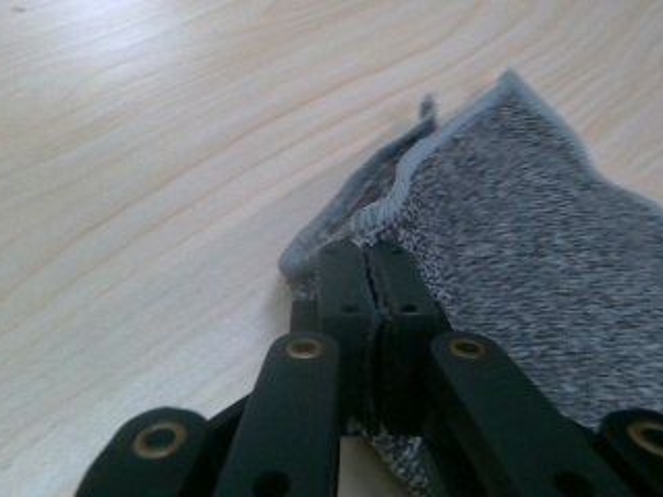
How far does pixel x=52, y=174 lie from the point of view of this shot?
14.5 centimeters

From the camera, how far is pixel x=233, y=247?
14.8 centimeters

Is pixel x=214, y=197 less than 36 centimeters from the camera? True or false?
true

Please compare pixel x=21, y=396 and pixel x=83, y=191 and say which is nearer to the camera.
pixel x=21, y=396

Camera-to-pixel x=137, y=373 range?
12.5 centimeters

